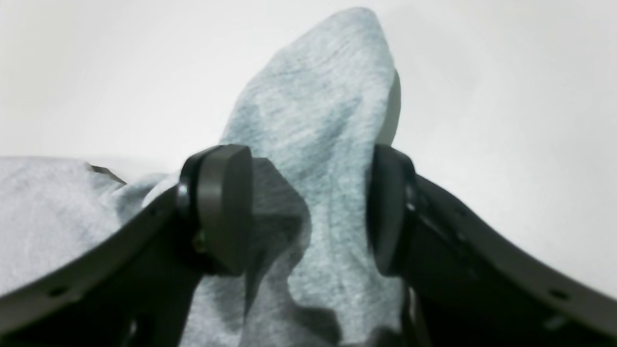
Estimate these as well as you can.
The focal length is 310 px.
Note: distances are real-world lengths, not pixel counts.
The Euclidean distance from the point at (497, 65) to the point at (480, 36) measures 0.6 in.
Seen from the camera, the point at (497, 65) lies at a depth of 5.0 in.
By my estimate, the point at (210, 173) is 3.2 in from the camera.
Of the pair the point at (213, 194) and the point at (517, 18), the one farther out is the point at (517, 18).
The distance between the lens and the point at (480, 36) is 5.2 in.
The range from the camera to the point at (413, 89) is 5.5 in.
The z-distance from the camera to the point at (214, 203) is 3.2 in.
